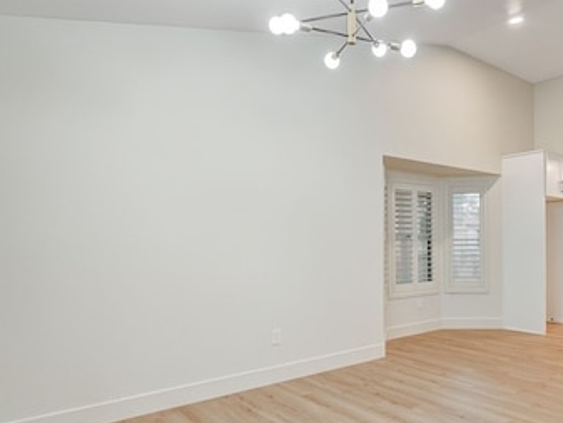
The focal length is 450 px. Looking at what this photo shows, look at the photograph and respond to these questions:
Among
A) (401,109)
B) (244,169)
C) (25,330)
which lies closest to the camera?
(25,330)

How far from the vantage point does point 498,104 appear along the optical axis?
6077 mm

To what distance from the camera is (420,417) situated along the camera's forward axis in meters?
3.10

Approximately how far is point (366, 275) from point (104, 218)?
249cm

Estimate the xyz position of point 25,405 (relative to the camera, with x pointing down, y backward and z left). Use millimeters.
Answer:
(1304, -3395, 1638)

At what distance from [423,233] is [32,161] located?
14.6 feet

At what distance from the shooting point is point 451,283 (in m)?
6.06

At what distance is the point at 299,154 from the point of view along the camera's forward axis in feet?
14.5

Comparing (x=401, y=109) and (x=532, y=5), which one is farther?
(x=401, y=109)

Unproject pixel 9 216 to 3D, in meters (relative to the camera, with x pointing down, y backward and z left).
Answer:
(0.05, -3.43, 1.71)

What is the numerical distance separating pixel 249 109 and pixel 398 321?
329 centimetres

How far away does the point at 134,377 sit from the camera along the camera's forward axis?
3.70 metres

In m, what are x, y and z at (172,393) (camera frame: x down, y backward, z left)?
(1.45, -3.78, 0.81)

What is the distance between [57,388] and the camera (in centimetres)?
348

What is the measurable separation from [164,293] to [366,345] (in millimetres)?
2152

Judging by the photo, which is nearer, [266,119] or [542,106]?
[266,119]

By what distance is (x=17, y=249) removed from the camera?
11.3 feet

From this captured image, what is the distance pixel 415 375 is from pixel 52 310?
9.80ft

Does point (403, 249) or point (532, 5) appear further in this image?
point (403, 249)

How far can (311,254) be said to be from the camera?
4.44 metres

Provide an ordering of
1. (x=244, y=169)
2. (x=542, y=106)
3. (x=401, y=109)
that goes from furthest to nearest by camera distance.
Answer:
(x=542, y=106) > (x=401, y=109) > (x=244, y=169)

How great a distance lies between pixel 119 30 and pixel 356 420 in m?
3.36

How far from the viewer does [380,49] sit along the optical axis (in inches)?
113
